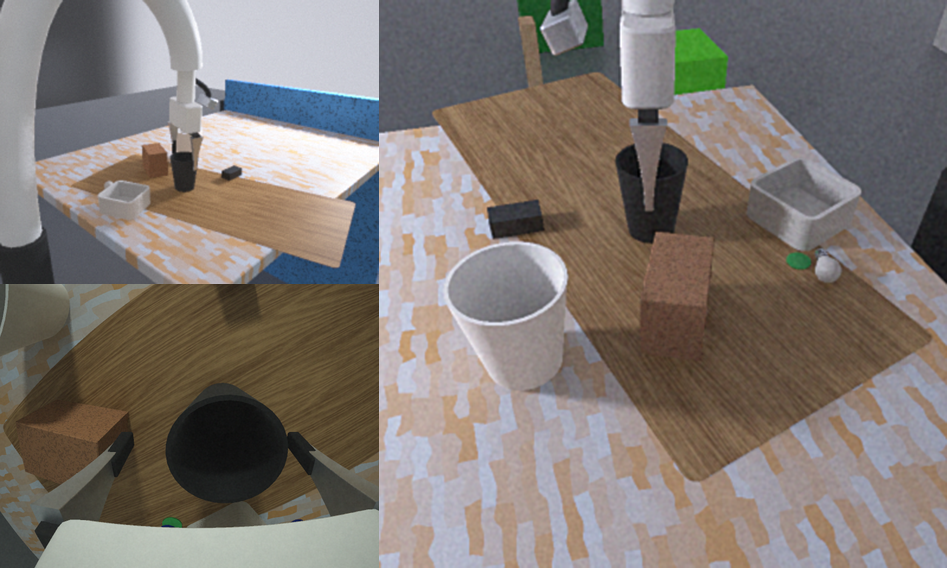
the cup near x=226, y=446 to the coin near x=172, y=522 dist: 134 mm
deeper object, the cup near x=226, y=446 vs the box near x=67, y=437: the cup
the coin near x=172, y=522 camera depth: 264 mm
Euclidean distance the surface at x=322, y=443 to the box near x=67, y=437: 236 mm
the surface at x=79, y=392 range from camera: 214 mm
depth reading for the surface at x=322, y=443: 209 mm
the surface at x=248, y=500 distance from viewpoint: 244 mm
